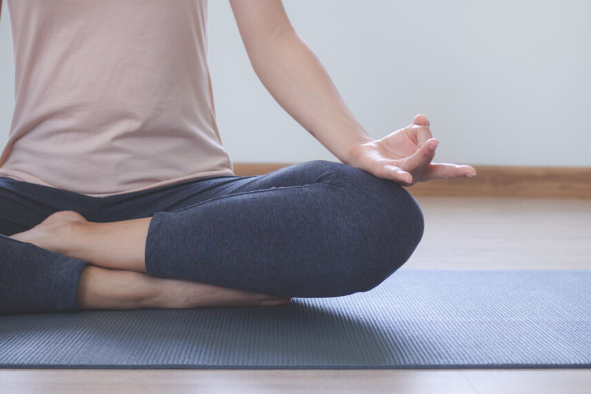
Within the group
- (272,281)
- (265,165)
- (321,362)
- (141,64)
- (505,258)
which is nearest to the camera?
(321,362)

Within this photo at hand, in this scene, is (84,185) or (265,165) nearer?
(84,185)

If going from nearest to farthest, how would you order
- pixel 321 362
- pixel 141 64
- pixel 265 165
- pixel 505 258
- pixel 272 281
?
pixel 321 362, pixel 272 281, pixel 141 64, pixel 505 258, pixel 265 165

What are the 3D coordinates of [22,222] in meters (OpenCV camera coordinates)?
(-0.44, 0.04, 1.04)

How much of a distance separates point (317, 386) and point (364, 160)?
1.14 feet

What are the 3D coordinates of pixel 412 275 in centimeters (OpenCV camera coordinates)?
(23, 15, 124)

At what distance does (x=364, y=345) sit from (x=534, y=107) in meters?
2.22

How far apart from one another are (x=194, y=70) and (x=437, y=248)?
770mm

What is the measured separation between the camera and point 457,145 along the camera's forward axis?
2.75 meters

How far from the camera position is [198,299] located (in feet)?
3.20

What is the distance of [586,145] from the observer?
9.03 feet

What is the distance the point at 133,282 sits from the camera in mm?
958

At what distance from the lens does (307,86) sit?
3.39 feet

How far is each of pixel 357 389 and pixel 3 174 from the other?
745 mm

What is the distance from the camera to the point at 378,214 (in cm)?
89

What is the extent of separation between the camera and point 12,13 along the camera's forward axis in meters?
1.11

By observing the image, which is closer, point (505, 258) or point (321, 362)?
point (321, 362)

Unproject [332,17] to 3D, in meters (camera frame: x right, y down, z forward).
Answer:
(0.16, -0.75, 2.71)

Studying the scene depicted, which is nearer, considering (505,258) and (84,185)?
(84,185)

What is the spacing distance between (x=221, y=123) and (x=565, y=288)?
1.86 meters

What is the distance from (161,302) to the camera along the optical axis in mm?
976

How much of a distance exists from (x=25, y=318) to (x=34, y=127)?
1.12ft

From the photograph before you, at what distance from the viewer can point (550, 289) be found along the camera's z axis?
1.14 meters
